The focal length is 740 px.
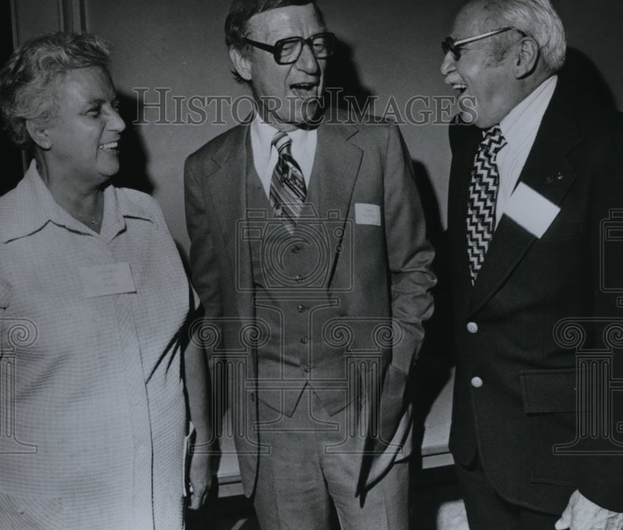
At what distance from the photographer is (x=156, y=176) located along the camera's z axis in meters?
2.29

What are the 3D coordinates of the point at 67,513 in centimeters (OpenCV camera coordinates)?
(-71, 72, 212)

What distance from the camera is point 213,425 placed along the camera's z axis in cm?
229

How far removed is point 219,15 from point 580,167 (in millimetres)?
1148

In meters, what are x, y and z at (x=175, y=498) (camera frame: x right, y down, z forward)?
(-0.41, 0.70, 2.21)

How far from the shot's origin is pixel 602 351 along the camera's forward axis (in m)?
2.15

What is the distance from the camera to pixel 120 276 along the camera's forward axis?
213 centimetres

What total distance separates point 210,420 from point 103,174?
2.66 ft

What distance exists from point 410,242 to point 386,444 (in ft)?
2.02

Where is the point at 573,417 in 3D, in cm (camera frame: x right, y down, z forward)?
(77, 45, 220)

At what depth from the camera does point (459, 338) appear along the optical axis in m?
2.25

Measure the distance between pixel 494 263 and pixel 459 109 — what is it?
522mm

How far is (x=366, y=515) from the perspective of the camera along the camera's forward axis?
221cm

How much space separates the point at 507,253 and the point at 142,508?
128 centimetres

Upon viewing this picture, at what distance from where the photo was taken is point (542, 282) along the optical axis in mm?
2103

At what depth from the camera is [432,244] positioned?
7.81ft

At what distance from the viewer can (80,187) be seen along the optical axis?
212 cm

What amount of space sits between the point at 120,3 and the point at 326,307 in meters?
1.11
